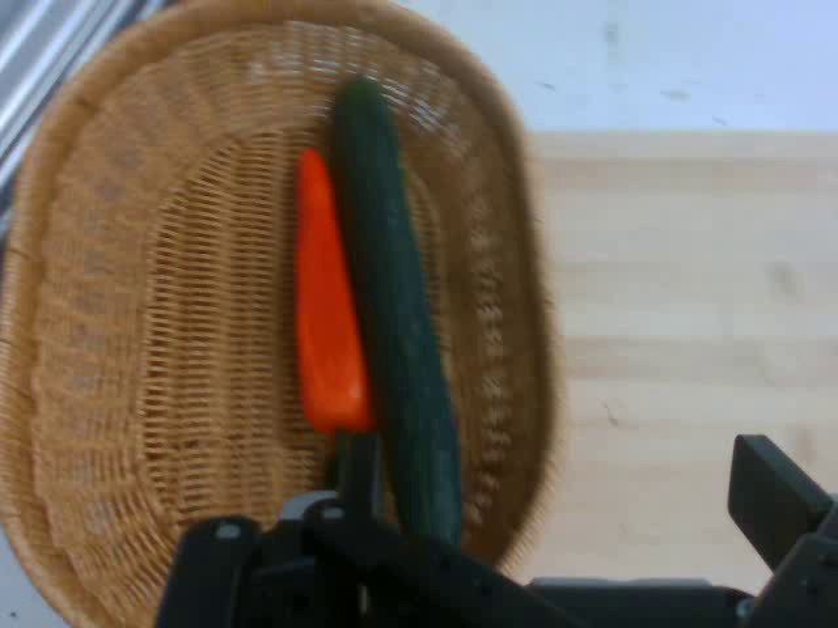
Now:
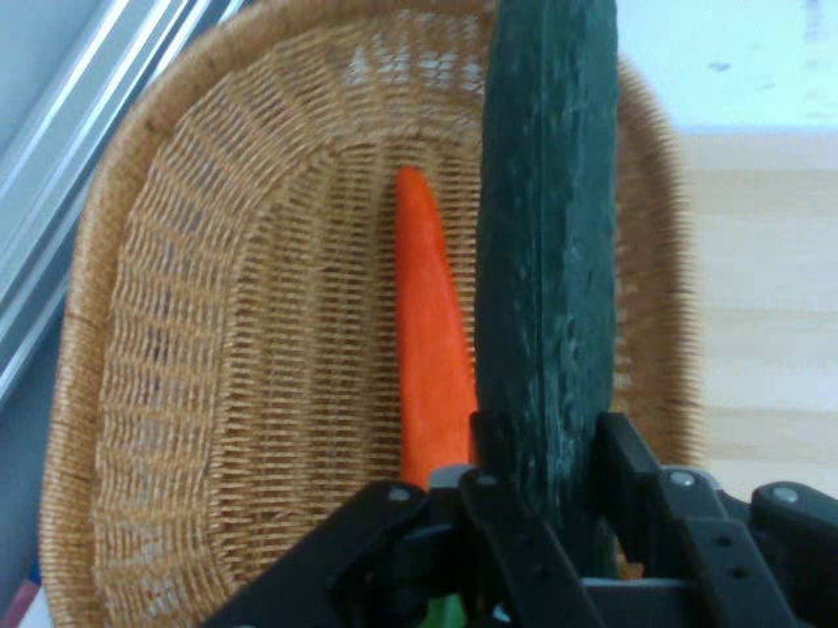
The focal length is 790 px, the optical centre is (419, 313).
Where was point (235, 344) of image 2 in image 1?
[154, 298]
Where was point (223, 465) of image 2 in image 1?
[147, 402]
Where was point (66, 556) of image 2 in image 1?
[10, 460]
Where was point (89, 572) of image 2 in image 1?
[31, 479]
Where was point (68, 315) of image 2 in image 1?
[10, 250]
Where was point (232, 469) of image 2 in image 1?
[155, 405]
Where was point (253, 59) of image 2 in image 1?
[170, 53]
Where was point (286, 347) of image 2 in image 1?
[202, 299]
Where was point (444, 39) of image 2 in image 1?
[331, 48]
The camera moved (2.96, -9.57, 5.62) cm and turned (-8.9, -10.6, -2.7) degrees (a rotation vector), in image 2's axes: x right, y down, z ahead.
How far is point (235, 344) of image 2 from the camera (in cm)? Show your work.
In image 1: (154, 298)
Lens distortion: small
With the camera's turn undone = (154, 298) rotated by (8.9, 10.6, 2.7) degrees = (310, 168)
Parallax in y = 168 - 344 = -176 px
Pixels from centre = 168 - 313 = -145 px
Depth = (focal length * move down - pixels from centre * move ahead) / parallax = (790 * (-9.57) - (-145) * 5.62) / (-176) = (-7560.3 - (-814.9)) / (-176) = -6745.4 / (-176) = 38.3 cm
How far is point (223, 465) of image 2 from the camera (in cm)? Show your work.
In image 1: (147, 402)
Lens distortion: small
With the camera's turn undone = (147, 402) rotated by (8.9, 10.6, 2.7) degrees = (303, 268)
Parallax in y = 268 - 465 = -197 px
Pixels from centre = 268 - 313 = -45 px
Depth = (focal length * move down - pixels from centre * move ahead) / parallax = (790 * (-9.57) - (-45) * 5.62) / (-197) = (-7560.3 - (-252.9)) / (-197) = -7307.4 / (-197) = 37.1 cm
